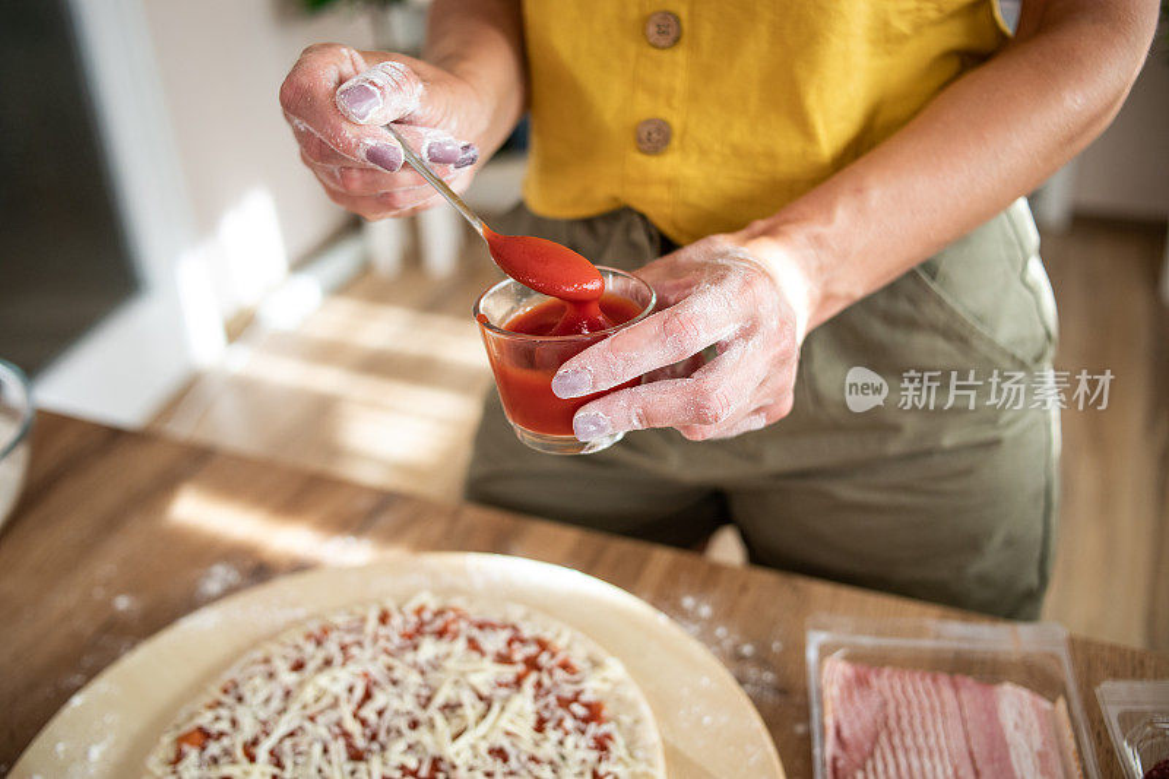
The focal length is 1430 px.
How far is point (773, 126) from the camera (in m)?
0.740
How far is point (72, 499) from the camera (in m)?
0.868
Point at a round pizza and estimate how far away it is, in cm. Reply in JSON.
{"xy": [420, 700], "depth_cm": 71.8}
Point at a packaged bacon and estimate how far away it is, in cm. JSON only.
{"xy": [944, 700], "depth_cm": 68.5}
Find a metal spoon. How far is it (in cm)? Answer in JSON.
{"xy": [437, 183], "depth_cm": 63.7}
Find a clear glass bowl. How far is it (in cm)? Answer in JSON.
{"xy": [544, 360], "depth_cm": 61.4}
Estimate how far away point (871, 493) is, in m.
0.818
